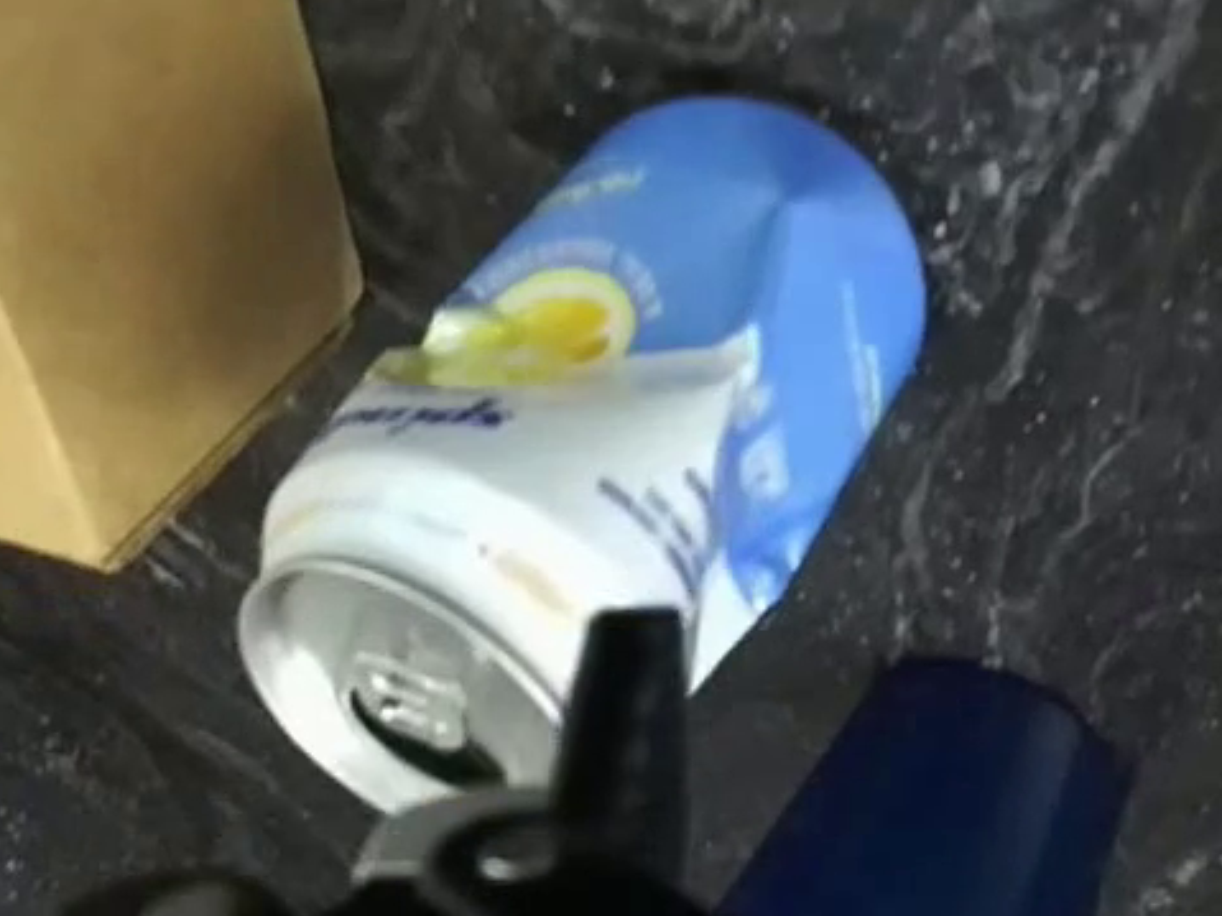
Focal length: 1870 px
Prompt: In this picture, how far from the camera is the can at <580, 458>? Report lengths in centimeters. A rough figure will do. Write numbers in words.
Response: Twenty-four centimetres.

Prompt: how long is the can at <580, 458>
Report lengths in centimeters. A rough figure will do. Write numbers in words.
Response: Twelve centimetres.

